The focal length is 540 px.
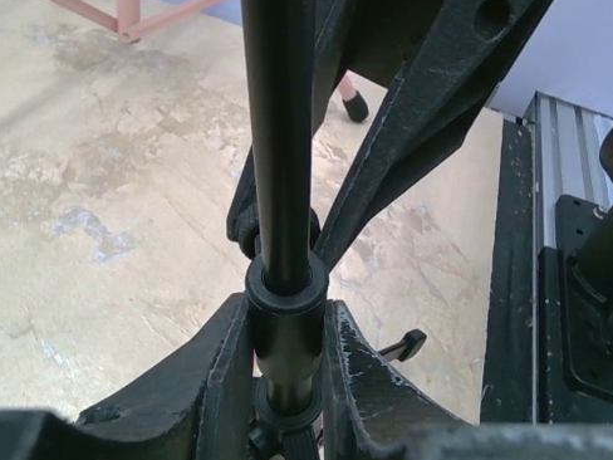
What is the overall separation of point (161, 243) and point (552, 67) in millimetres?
480

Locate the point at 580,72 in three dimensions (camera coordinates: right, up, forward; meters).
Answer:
(0.306, 0.176, 0.591)

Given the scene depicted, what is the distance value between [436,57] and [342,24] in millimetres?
26

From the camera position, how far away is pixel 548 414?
0.319m

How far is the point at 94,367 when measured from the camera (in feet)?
0.951

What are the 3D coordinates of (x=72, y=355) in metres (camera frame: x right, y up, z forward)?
(-0.125, -0.067, 0.293)

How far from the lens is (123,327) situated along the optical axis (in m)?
0.310

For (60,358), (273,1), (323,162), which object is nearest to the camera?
(273,1)

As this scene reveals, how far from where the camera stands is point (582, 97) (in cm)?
60.9

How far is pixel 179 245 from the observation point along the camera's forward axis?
1.184 ft

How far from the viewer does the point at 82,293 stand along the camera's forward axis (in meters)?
0.320

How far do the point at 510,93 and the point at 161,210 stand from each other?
444 mm

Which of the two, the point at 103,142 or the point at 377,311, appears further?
the point at 103,142

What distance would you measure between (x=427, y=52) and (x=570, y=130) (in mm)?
522

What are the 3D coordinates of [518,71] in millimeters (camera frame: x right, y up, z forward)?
(242, 182, 610)

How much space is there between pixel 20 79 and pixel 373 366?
46.9 centimetres

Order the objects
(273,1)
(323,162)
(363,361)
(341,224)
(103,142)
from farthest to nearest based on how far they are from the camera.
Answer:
(323,162)
(103,142)
(341,224)
(363,361)
(273,1)

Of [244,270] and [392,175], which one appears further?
[244,270]

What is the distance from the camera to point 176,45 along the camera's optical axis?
0.550 m

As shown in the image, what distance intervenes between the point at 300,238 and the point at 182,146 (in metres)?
0.348

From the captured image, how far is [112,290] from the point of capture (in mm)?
326

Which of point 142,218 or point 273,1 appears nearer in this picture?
point 273,1

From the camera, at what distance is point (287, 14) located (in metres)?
0.072
